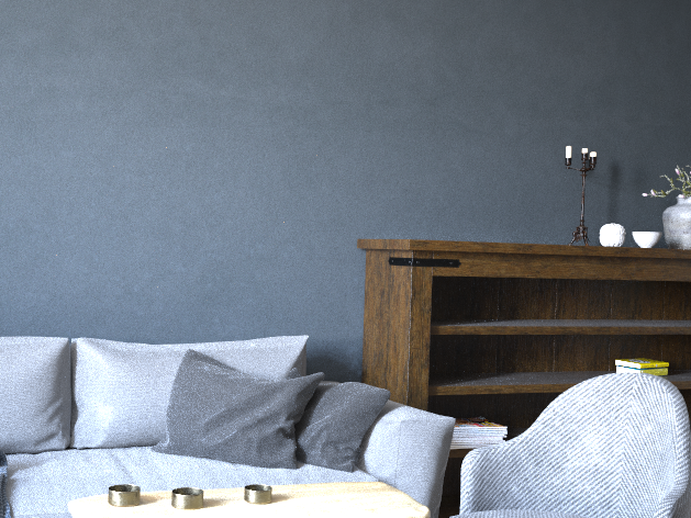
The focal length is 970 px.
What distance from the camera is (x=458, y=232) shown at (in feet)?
13.8

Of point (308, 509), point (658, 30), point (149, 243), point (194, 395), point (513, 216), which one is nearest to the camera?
point (308, 509)

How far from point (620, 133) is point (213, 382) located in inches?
93.1

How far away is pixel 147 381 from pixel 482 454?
1.18 m

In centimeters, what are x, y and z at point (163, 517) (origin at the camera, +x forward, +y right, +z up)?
(203, -39, -55)

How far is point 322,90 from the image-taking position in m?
3.94

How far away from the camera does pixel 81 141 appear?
3.55 metres

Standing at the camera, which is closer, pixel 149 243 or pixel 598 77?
pixel 149 243

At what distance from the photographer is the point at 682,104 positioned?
468 cm

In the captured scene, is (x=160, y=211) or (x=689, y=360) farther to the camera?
(x=689, y=360)

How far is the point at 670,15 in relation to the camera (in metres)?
4.64

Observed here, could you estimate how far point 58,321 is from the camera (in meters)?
3.53

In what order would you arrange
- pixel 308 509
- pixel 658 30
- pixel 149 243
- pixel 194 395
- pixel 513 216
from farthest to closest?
pixel 658 30 → pixel 513 216 → pixel 149 243 → pixel 194 395 → pixel 308 509

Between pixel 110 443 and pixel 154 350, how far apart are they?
0.36m

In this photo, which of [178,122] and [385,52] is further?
[385,52]

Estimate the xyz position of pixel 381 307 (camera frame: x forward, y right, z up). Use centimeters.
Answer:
(387, 14, -19)

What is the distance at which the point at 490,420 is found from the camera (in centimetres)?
425

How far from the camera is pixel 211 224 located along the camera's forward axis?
376 cm

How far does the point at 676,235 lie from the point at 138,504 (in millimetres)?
2971

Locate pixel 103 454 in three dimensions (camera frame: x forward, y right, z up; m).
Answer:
(3.16, -0.80, -0.65)

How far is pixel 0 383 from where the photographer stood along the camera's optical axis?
3.09 m

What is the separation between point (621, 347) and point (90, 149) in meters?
2.52

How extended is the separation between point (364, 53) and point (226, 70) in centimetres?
60
